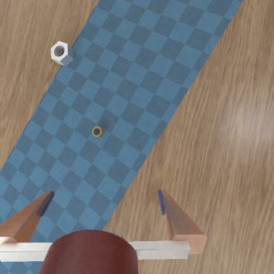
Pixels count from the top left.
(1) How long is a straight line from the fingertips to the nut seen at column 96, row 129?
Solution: 5.2 inches
